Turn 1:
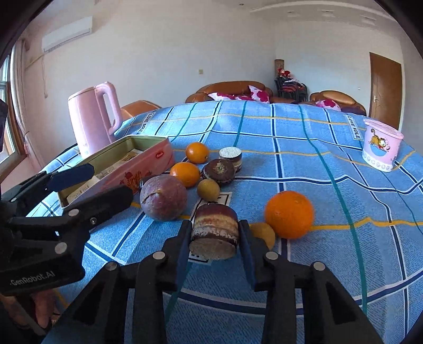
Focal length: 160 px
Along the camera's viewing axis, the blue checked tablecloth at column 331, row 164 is 0.206 meters out.
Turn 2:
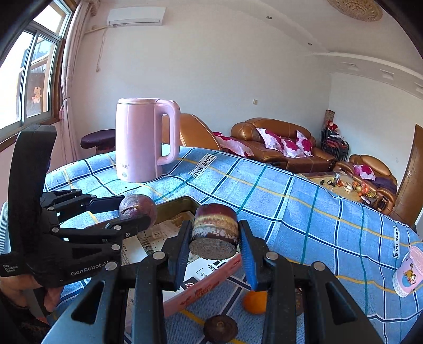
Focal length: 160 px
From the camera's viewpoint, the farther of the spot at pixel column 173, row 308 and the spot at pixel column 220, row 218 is the spot at pixel column 173, row 308.
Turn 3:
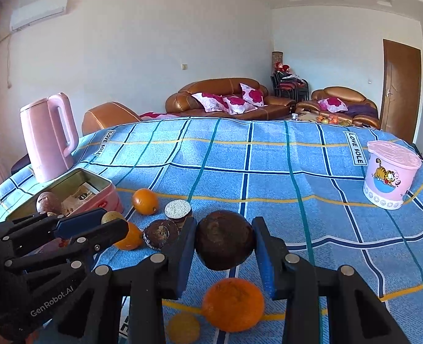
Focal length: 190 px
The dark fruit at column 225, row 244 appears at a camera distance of 0.097 meters.
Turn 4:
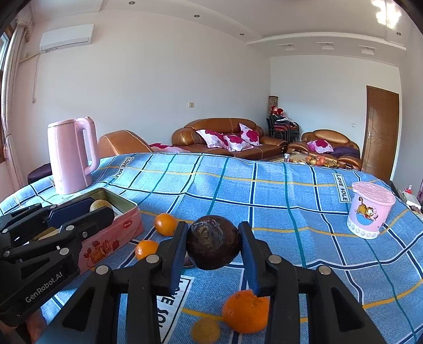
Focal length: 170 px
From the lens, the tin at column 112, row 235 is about 0.204 meters away.
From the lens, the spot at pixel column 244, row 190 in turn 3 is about 0.276 meters away.
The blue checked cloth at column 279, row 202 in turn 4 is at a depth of 0.341 meters.
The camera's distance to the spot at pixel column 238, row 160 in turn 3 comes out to 0.352 meters.
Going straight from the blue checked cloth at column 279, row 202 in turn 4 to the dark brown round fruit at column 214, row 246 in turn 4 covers 0.286 meters.
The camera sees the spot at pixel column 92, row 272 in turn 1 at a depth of 0.110 meters.
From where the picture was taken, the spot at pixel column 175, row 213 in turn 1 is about 0.152 meters away.
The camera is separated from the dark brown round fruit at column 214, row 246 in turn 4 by 0.095 meters.
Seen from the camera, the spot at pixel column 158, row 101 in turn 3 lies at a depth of 2.465 meters.
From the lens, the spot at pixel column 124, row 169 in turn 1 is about 0.193 meters away.
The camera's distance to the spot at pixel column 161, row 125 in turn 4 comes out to 2.523 meters.
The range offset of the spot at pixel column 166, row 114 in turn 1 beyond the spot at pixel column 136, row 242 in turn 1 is 0.327 meters.
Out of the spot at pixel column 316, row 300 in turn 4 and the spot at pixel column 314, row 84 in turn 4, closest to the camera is the spot at pixel column 316, row 300 in turn 4.
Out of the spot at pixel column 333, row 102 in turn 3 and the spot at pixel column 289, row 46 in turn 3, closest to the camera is the spot at pixel column 333, row 102 in turn 3.
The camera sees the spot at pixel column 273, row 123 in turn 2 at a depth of 2.572 meters.
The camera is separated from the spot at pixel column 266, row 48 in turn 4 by 3.294 meters.
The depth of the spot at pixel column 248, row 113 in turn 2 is 2.547 meters.
